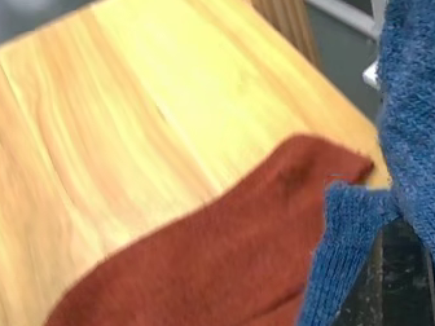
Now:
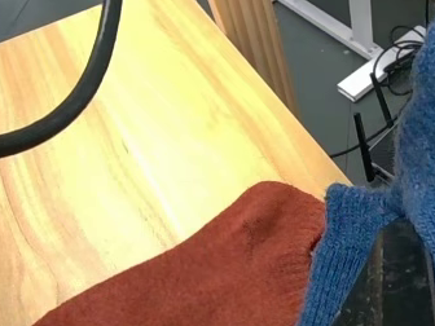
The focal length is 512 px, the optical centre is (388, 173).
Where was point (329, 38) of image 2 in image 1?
[351, 29]
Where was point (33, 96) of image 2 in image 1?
[72, 75]
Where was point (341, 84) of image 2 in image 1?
[365, 73]
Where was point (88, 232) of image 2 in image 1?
[130, 192]
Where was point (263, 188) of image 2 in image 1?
[295, 140]
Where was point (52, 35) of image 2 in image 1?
[88, 19]
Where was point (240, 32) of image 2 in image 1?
[265, 1]
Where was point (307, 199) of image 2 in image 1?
[339, 150]
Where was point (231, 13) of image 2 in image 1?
out of view
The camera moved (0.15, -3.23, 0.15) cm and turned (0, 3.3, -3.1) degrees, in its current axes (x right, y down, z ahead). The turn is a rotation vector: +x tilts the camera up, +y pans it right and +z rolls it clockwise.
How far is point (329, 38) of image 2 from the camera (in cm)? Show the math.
Match in image 1: (351, 29)
Lens distortion: small
Corrected for the turn = (351, 29) rotated by (0, -3.3, 3.1) degrees = (329, 26)
Shift in y = 26 − 38 = -12 px
Pixels from centre = 26 − 173 = -147 px
Depth = (focal length × move down − pixels from centre × move ahead) / shift = (512 × (-3.23) − (-147) × 0.15) / (-12) = (-1653.76 − (-22.05)) / (-12) = -1631.71 / (-12) = 136.0 cm
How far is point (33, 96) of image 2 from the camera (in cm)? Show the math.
Match in image 1: (72, 75)
Lens distortion: too large to triangulate
Depth ≈ 36.4 cm
